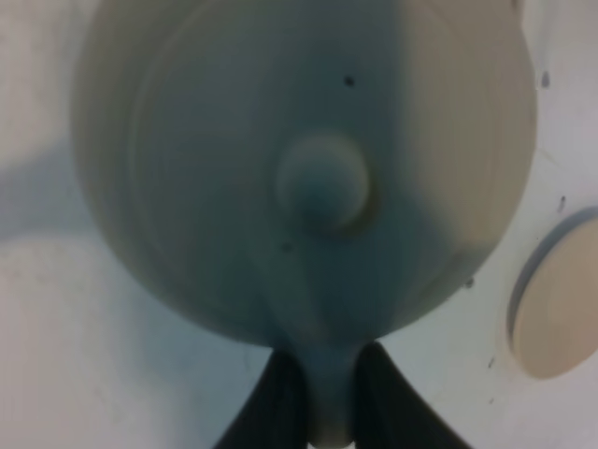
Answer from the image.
Pick the nearer of the spot at pixel (21,420) and the spot at pixel (363,389).
The spot at pixel (363,389), it seems.

Estimate the camera's range to the spot at pixel (553,55). I need it in mm. Roughly is fine.
Maybe 296mm.

i need the depth for the spot at pixel (45,221)
I need it in mm. Roughly is fine.
Maybe 196mm.

Camera-to-spot at pixel (35,125) range? I need it in mm. Roughly is fine.
Estimated at 186mm.

Is the spot at pixel (102,240) less than 100mm from the camera? (Y/N)
N.

More than 120mm between the camera and the spot at pixel (118,294)? (Y/N)
Y.

Next, the distance between the spot at pixel (118,294) and the spot at pixel (45,221). I need it in mm. Roughly is fine.
Best guess: 37mm.

